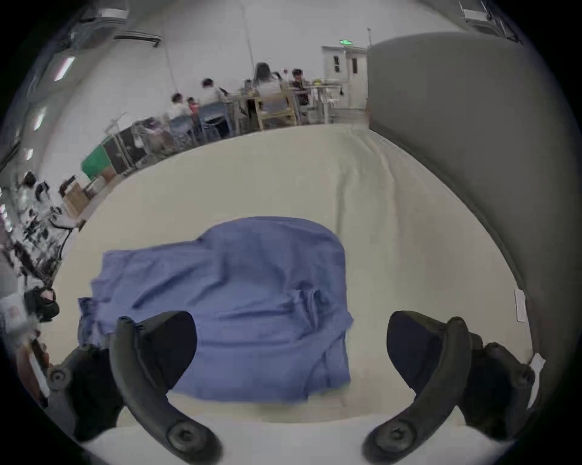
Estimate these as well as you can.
The surface at x=202, y=263 has a depth from the camera of 296 mm.
The z-distance from the camera to the surface at x=406, y=148 is 555 mm.
The depth of the surface at x=253, y=194 is 450 mm.
